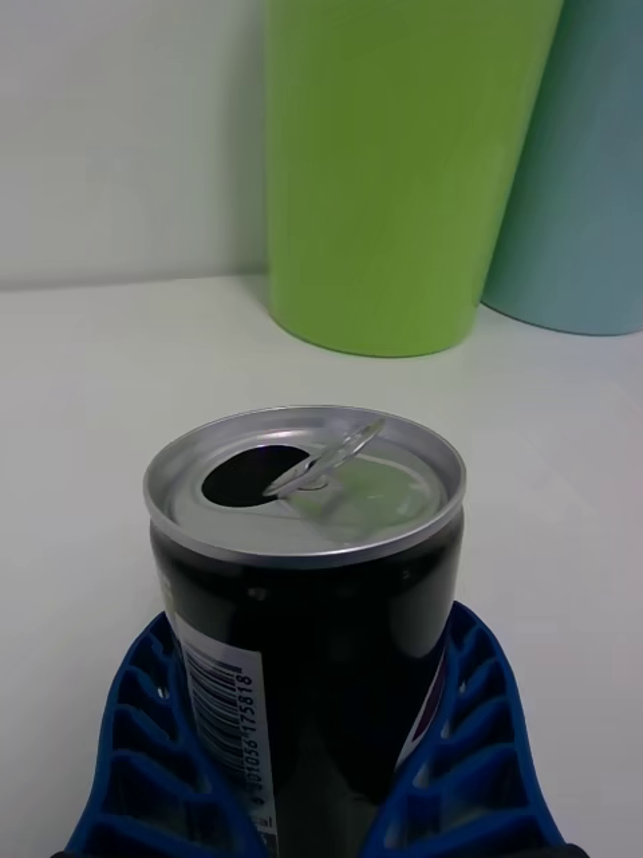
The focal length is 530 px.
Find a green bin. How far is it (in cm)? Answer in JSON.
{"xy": [395, 162], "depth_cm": 26.5}
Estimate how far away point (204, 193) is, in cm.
38.1
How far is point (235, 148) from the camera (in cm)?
37.0
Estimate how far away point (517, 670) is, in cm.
17.4
